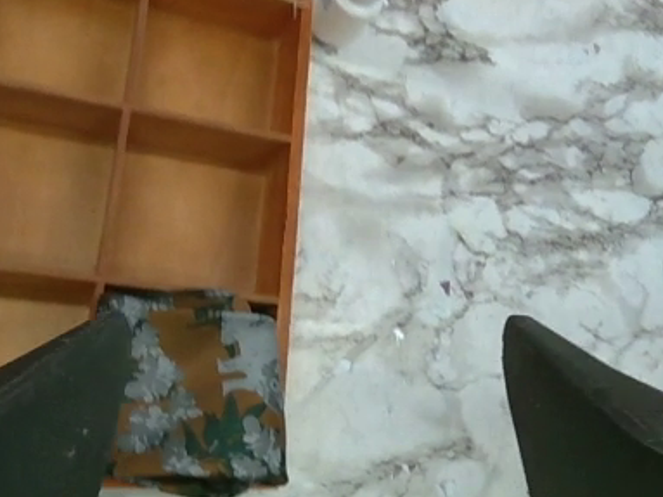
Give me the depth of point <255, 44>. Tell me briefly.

Somewhere near 404 mm.

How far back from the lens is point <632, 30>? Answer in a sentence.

That's 544 mm.

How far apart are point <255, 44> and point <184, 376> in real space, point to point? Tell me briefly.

Straight line: 215 mm.

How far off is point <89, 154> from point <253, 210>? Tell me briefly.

Estimated: 92 mm.

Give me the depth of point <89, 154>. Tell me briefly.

Close to 357 mm.

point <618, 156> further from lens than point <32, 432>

Yep

